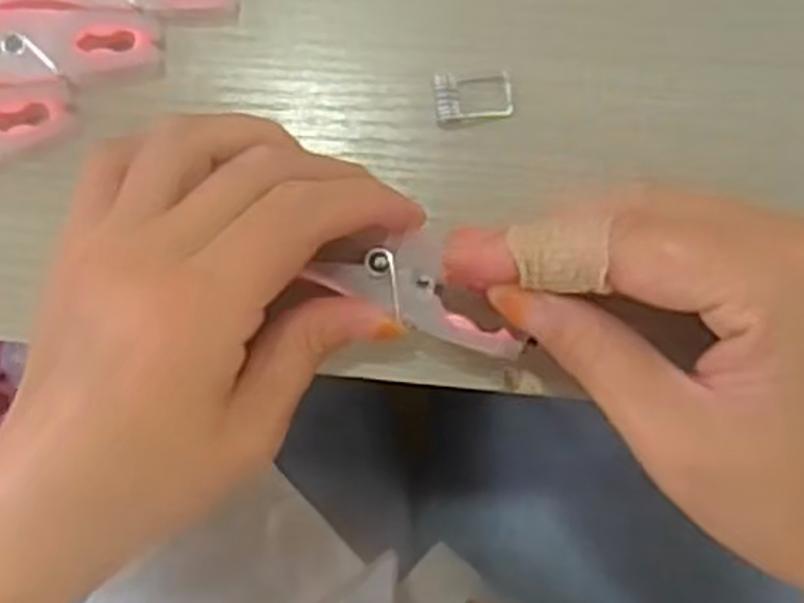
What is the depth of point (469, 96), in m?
0.286
